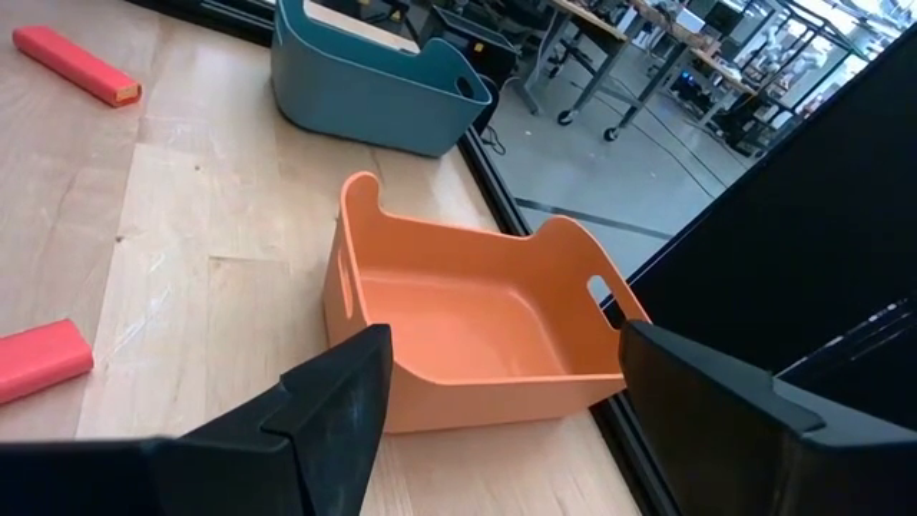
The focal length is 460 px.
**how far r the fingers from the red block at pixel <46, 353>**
~20.2 cm.

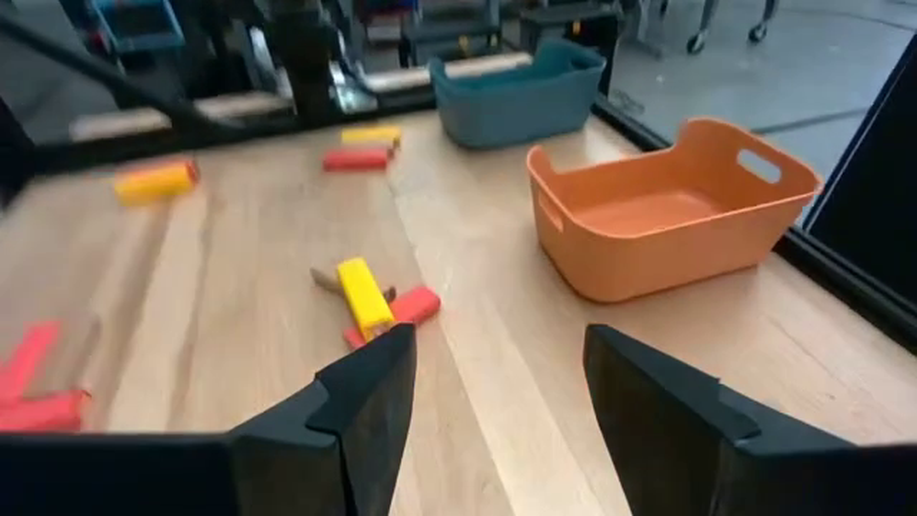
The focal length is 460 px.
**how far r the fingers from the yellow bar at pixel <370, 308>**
~23.9 cm.

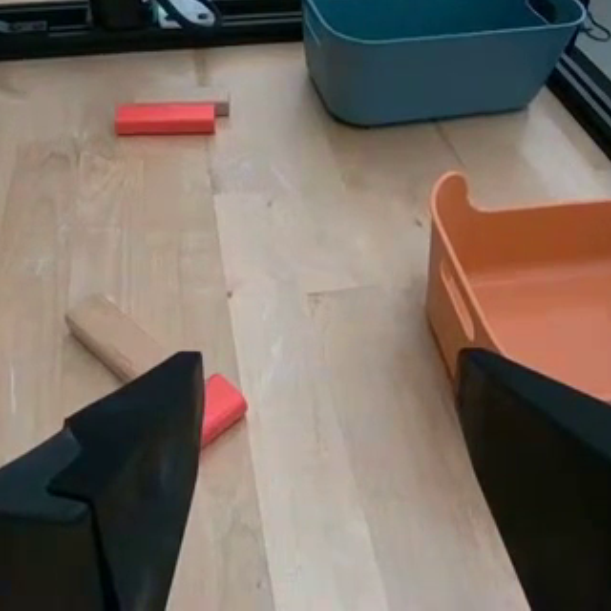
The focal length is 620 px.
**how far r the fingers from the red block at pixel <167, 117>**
~39.1 cm.

